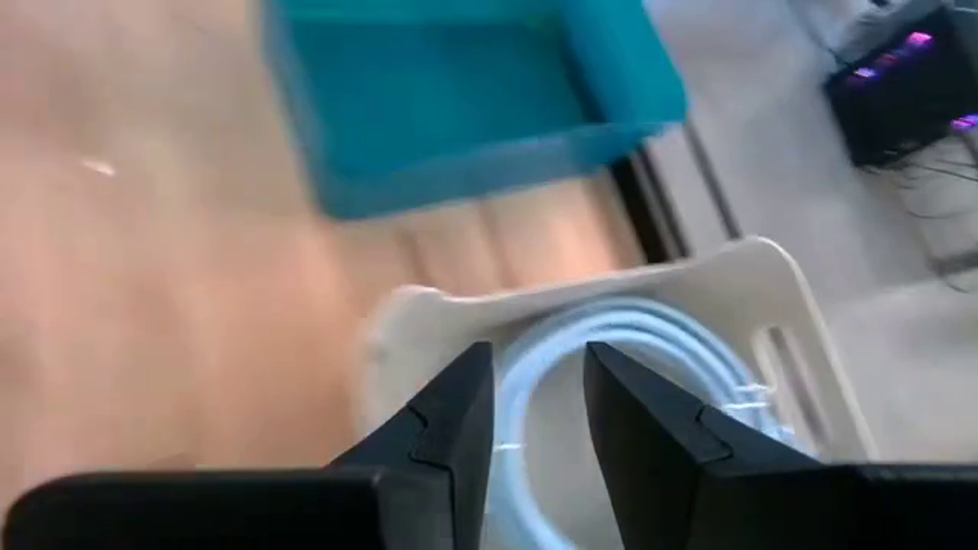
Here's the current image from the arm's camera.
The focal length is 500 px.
### What is the two-direction offset between the gripper axis and the blue bin located at (463, 98) (cm)?
Roughly 3.0 centimeters left and 5.2 centimeters up.

### so is the light blue coil located at (639, 326) left of the tool tip or what
Answer yes or no.
no

### Estimate depth: the blue bin located at (463, 98). Use cm.
I'd say 27.0 centimeters.

